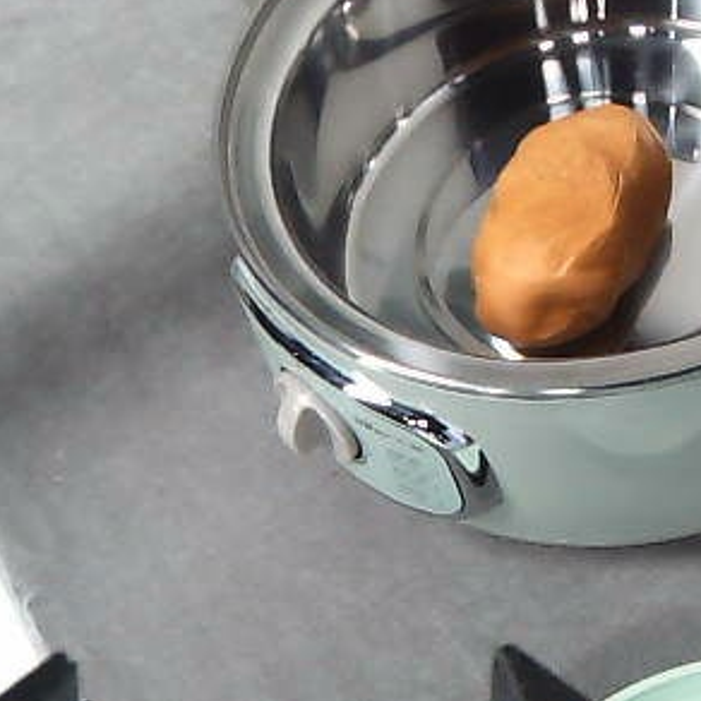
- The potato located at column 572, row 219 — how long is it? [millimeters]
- Around 89 millimeters.
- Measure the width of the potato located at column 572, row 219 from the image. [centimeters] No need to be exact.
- Around 6 centimeters.
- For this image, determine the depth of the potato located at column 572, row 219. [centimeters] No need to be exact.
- Around 36 centimeters.
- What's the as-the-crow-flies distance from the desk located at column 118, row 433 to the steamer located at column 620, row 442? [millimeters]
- Around 254 millimeters.
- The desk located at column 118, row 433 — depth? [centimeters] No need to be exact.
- Around 50 centimeters.
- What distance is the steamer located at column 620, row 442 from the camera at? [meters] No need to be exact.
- Around 0.32 meters.
